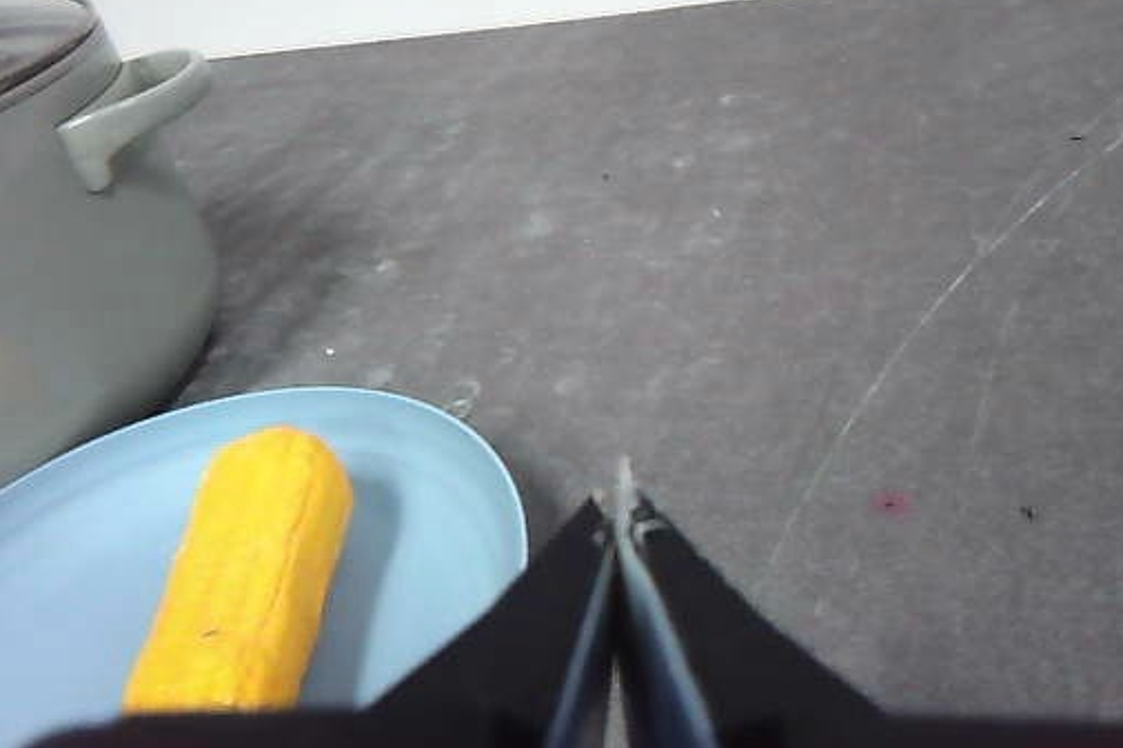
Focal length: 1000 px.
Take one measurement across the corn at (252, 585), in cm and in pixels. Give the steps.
True span ≈ 4.0 cm
Edge pixels: (176, 557), (319, 610)
Span in pixels = √((319 - 176)² + (610 - 557)²) = 153 px
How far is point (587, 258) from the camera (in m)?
0.45
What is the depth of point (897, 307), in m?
0.38
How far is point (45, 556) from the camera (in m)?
0.32
